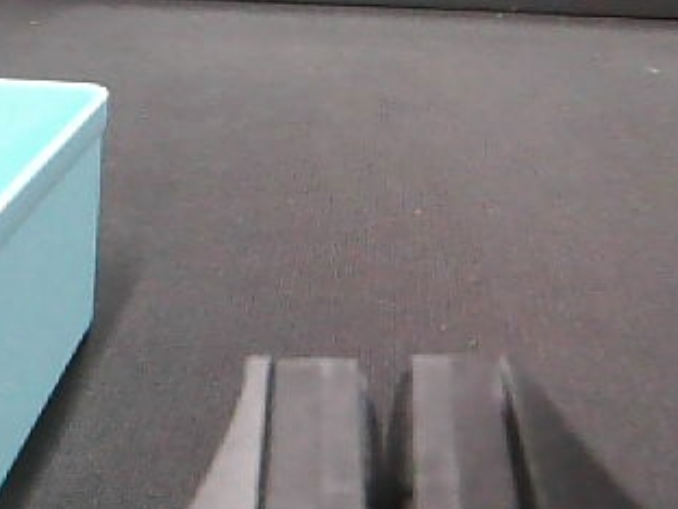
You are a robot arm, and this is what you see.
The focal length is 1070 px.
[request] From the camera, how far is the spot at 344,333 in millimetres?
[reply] 450 millimetres.
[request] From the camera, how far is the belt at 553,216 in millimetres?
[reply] 560 millimetres.
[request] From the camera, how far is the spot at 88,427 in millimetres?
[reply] 390 millimetres.
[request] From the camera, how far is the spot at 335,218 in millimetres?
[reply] 553 millimetres.
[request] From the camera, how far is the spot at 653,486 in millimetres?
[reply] 366 millimetres.
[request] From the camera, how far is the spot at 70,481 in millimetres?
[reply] 363 millimetres.
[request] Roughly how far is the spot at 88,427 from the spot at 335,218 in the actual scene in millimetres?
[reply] 201 millimetres.
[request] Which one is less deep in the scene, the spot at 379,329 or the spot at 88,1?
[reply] The spot at 379,329.
